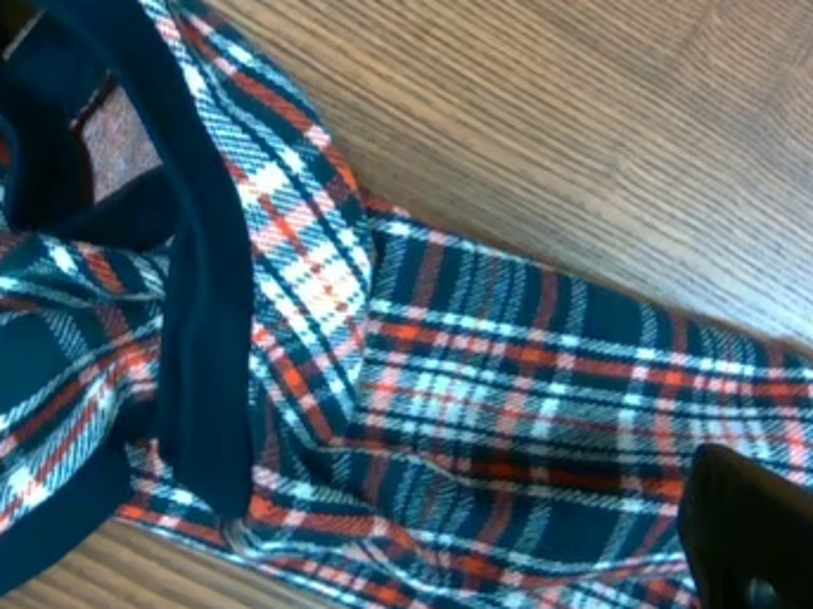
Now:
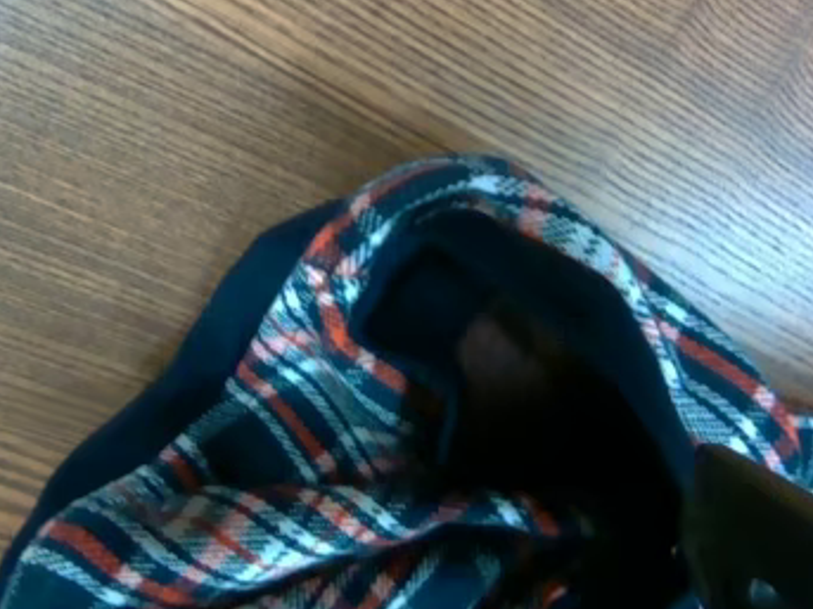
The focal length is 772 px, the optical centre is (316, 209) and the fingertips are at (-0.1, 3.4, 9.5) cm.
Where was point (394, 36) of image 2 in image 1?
[434, 57]
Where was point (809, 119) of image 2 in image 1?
[800, 135]
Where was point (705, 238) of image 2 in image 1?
[710, 239]
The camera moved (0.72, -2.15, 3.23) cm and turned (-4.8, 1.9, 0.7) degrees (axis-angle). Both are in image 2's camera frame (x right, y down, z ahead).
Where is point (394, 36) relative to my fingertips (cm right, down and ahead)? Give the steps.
Match in image 1: (434, 57)
Lens distortion: small
With the camera's turn undone = (434, 57) rotated by (4.8, -1.9, -0.7) degrees = (408, -12)
Parallax in y = -12 - 36 = -48 px
Pixels from centre = -12 - 209 = -221 px
Depth = (focal length × move down - pixels from centre × move ahead) / parallax = (772 × (-2.15) - (-221) × 3.23) / (-48) = (-1659.8 - (-713.83)) / (-48) = -945.97 / (-48) = 19.7 cm
Right of the camera = (x - centre x) × depth / focal length = (394 - 316) × 19.7 / 772 = 2.0 cm
Down from the camera = (y - centre y) × depth / focal length = (36 - 209) × 19.7 / 772 = -4.4 cm
Offset = (right, down, depth) - fingertips = (2.0, -4.4, 19.7) - (-0.1, 3.4, 9.5) = (2.1, -7.8, 10.2) cm
Between the fingers? no
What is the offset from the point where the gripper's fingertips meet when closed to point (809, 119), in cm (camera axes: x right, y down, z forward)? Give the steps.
Match in image 1: (800, 135)
Lens distortion: small
With the camera's turn undone = (800, 135) rotated by (4.8, -1.9, -0.7) degrees = (769, 65)
Parallax in y = 65 - 119 = -54 px
Pixels from centre = 65 - 209 = -144 px
Depth = (focal length × move down - pixels from centre × move ahead) / parallax = (772 × (-2.15) - (-144) × 3.23) / (-54) = (-1659.8 - (-465.12)) / (-54) = -1194.68 / (-54) = 22.1 cm
Right of the camera = (x - centre x) × depth / focal length = (809 - 316) × 22.1 / 772 = 14.1 cm
Down from the camera = (y - centre y) × depth / focal length = (119 - 209) × 22.1 / 772 = -2.6 cm
Offset = (right, down, depth) - fingertips = (14.1, -2.6, 22.1) - (-0.1, 3.4, 9.5) = (14.2, -6.0, 12.6) cm
Between the fingers? no
